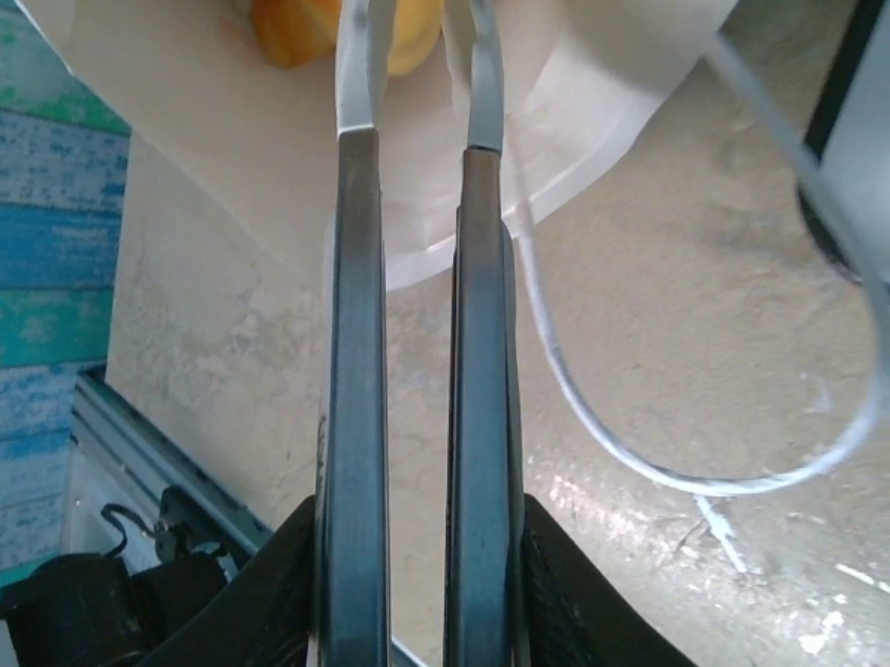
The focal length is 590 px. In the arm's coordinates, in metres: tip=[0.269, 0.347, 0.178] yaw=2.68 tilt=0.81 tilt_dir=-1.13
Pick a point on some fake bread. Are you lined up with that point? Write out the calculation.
Fake bread: pixel (284, 15)
Going straight down, the gripper lands at: (704, 402)
Gap right in the image ~ -0.128 m
Gap up in the image ~ 0.153 m
Image right, in the arm's axes = (cos(yaw), sin(yaw)) = (cos(2.68), sin(2.68)) = (-0.895, 0.445)
Image up, in the arm's axes = (-sin(yaw), cos(yaw)) = (-0.445, -0.895)
Move = gap right * image right + gap up * image up = -0.128 * (-0.895, 0.445) + 0.153 * (-0.445, -0.895) = (0.046, -0.194) m
Target = tip + move = (0.269, 0.347) + (0.046, -0.194) = (0.315, 0.153) m
Distance to move = sqrt(0.046**2 + (-0.194)**2) = 0.199 m
Lined up (within 0.02 m)? 0.199 >= 0.02, so no
